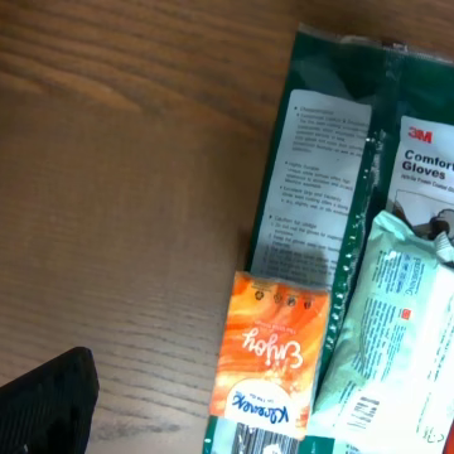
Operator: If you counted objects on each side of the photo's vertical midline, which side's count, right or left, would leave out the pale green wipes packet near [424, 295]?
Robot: Left.
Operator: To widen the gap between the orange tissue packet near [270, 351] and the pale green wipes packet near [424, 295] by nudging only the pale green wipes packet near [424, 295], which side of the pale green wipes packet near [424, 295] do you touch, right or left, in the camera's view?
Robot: Left.
